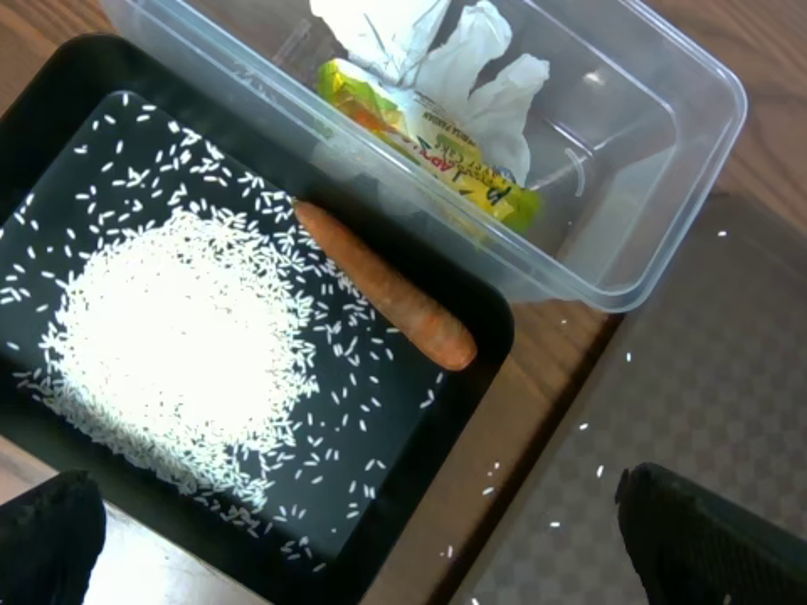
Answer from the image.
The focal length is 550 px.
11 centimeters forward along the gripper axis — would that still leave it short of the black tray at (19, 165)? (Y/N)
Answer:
Y
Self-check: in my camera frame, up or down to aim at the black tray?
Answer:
up
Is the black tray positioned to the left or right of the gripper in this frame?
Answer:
left
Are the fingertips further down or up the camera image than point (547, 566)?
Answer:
up
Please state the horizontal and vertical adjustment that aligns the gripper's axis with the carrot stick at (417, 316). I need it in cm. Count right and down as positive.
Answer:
(3.3, 6.3)
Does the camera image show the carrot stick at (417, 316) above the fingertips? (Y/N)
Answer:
Y
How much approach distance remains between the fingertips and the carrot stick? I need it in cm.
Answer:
18.9
